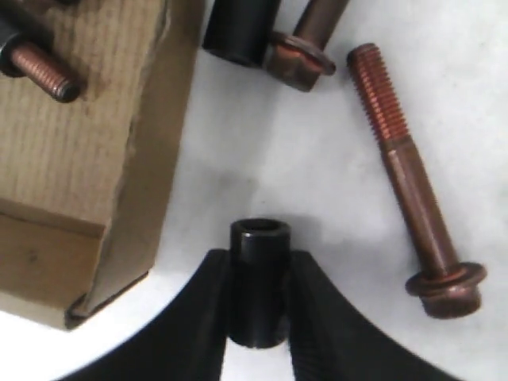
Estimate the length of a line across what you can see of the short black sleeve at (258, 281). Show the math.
Actual span: about 3.6 cm
Edges: (256, 348), (261, 218)
Span in pixels = sqrt((261 - 256)^2 + (348 - 218)^2) = 130 px
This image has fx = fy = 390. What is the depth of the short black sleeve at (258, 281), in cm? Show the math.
Distance from the camera = focal length * actual span / span in pixels = 390 * 3.6 / 130 = 10.8 cm
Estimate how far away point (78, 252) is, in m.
0.126
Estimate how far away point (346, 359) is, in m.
0.064
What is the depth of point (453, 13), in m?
0.109
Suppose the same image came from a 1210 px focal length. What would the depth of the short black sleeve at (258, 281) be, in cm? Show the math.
Distance from the camera = focal length * actual span / span in pixels = 1210 * 3.6 / 130 = 33.5 cm
